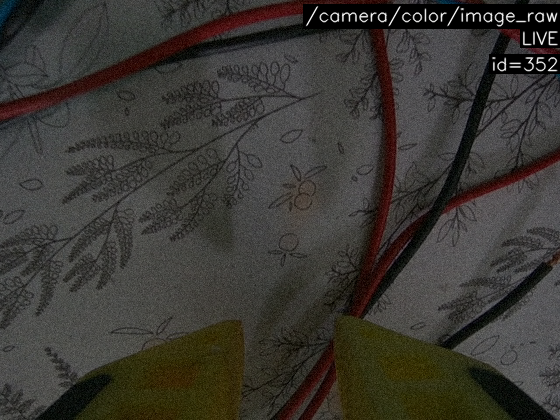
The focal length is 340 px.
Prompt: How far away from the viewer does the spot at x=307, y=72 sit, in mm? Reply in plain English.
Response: Close to 92 millimetres.

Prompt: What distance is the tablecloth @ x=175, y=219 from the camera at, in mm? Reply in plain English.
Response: 96 millimetres.

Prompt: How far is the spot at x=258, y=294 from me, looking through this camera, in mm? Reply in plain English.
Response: 103 millimetres or so.

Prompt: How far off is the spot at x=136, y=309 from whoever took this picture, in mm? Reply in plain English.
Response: That's 100 millimetres.

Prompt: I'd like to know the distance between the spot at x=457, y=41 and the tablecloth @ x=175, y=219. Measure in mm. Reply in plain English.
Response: I get 94 millimetres.

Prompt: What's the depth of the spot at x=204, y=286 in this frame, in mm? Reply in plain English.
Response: About 101 millimetres.

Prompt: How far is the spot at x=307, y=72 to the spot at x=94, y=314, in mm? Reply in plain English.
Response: My estimate is 92 millimetres.

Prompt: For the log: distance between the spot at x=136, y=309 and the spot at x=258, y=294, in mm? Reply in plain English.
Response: Close to 36 millimetres.

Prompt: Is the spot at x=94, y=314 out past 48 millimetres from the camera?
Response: Yes

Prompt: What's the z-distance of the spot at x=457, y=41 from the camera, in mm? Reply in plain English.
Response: Approximately 95 millimetres.

